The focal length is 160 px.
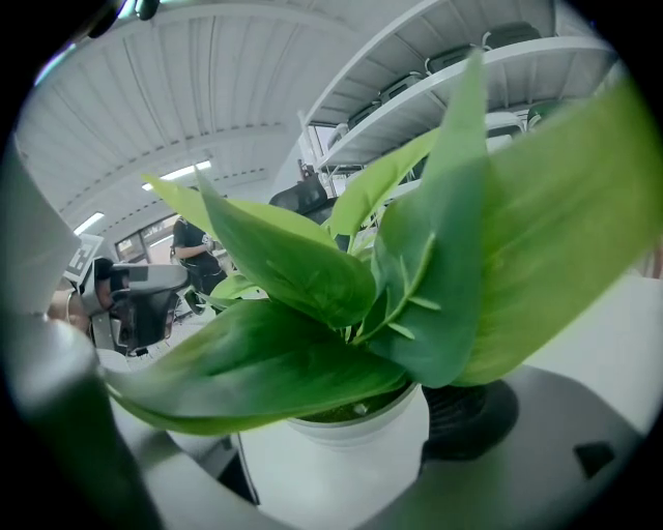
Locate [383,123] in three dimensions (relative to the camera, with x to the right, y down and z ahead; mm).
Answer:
(284, -820, 696)

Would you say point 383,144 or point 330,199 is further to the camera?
point 383,144

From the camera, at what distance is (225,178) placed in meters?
3.242

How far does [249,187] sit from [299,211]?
13.382 ft

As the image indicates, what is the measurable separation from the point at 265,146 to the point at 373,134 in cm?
282.7

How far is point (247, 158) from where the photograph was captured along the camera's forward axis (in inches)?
110.34

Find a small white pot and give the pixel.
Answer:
(332,467)

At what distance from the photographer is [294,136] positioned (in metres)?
2.377

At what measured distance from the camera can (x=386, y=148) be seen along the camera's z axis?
1146 millimetres

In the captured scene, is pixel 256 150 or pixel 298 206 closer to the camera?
pixel 298 206

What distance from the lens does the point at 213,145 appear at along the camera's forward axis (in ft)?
5.784

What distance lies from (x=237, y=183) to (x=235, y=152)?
128.0 centimetres

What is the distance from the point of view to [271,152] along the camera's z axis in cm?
287.0

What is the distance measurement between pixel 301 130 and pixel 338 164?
184.8 cm

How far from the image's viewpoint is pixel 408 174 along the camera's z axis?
793 millimetres

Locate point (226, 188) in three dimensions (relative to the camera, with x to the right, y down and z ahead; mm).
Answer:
(-2841, -2025, 3397)

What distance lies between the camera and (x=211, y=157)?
219.3 cm

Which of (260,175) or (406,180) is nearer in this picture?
(406,180)
